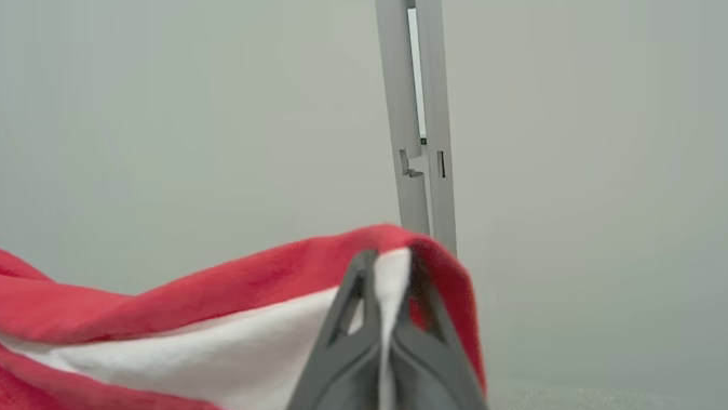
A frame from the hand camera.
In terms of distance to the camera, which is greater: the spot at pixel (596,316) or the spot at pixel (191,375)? The spot at pixel (596,316).
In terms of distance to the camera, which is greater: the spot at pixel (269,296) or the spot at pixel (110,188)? The spot at pixel (110,188).
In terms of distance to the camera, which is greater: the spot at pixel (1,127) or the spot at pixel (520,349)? The spot at pixel (1,127).
